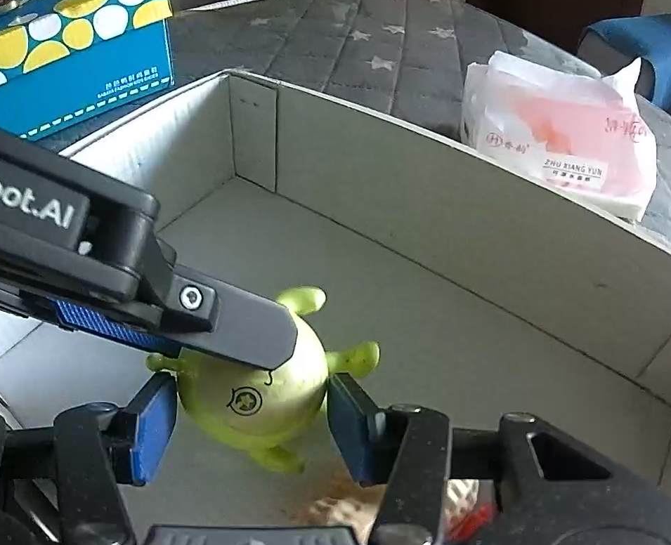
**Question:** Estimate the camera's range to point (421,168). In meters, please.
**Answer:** Roughly 0.225 m from the viewpoint.

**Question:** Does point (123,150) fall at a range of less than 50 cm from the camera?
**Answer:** yep

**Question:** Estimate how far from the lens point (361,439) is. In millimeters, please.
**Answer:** Maybe 105 mm.

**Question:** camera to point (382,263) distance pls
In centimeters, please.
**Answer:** Close to 25.5 cm.

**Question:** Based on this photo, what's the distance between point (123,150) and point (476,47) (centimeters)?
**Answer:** About 39.8 cm apart.

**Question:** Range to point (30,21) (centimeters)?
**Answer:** 28.1 cm.

